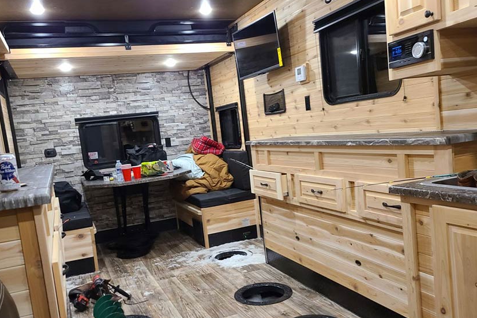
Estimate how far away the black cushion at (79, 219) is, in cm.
429.3
